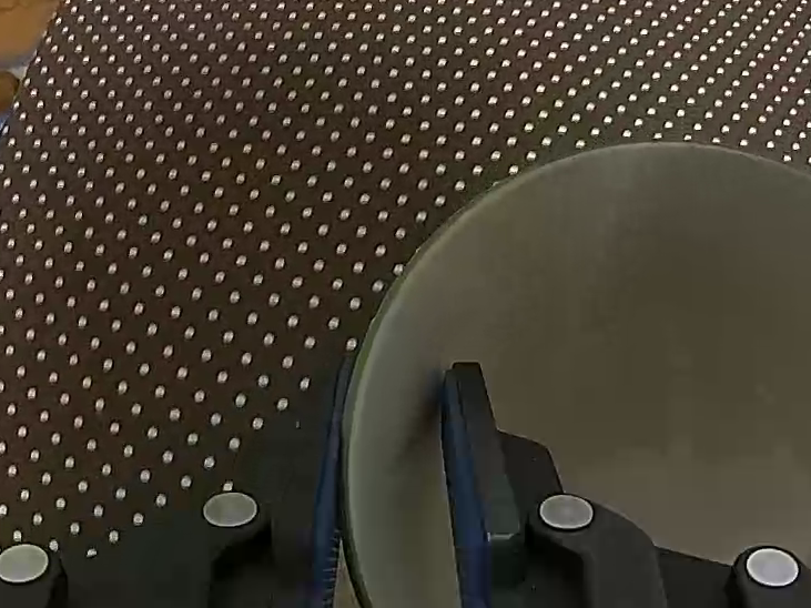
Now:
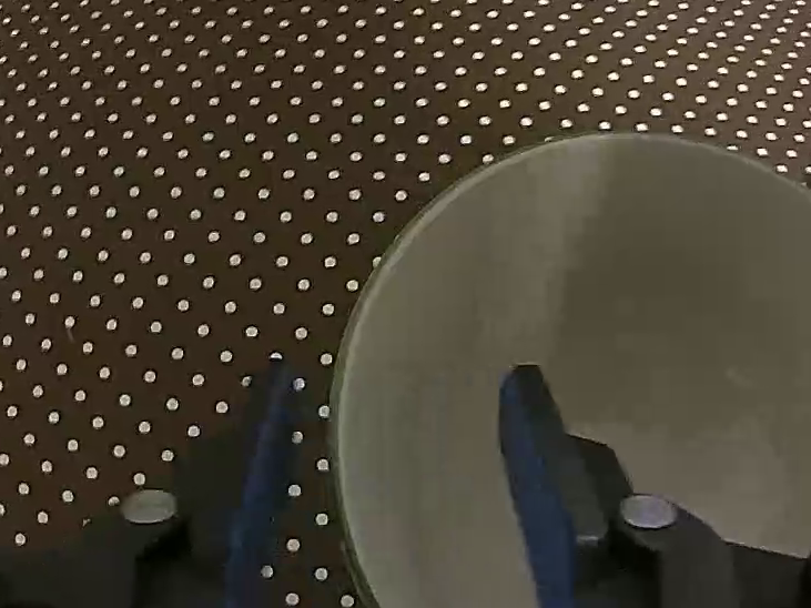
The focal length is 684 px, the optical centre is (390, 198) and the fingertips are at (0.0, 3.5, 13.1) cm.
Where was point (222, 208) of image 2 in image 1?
[261, 256]
